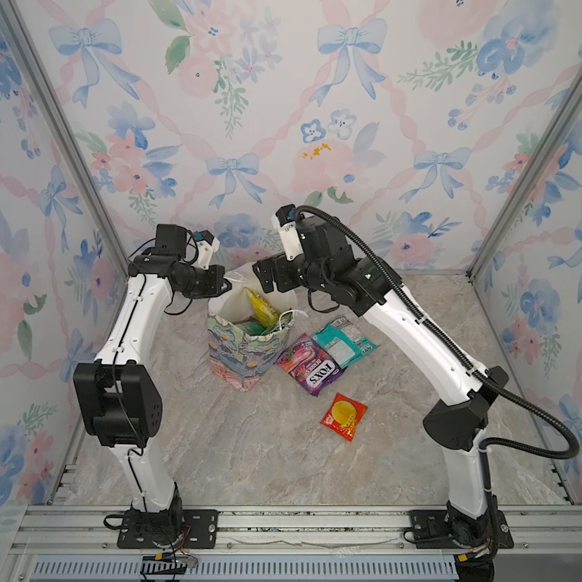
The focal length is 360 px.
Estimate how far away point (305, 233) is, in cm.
54.9
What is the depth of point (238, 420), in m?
0.91
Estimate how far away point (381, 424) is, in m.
0.90
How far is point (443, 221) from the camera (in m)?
1.12
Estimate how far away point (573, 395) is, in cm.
84.6
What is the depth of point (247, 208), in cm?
108.5
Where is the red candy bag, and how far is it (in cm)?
(344, 415), 90.0 cm
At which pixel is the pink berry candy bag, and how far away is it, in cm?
(306, 361), 98.3 cm
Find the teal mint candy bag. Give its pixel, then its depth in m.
(345, 347), 1.011 m
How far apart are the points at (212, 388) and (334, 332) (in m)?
0.38
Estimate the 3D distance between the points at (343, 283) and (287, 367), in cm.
48.9
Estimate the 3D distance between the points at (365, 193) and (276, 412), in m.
0.66
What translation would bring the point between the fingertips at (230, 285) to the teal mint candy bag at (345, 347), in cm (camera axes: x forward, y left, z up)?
13.4, -30.2, -16.3
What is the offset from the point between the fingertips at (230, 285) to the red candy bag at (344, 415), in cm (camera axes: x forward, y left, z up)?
2.3, -28.1, -32.2
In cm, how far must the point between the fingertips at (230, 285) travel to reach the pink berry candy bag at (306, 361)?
29.6
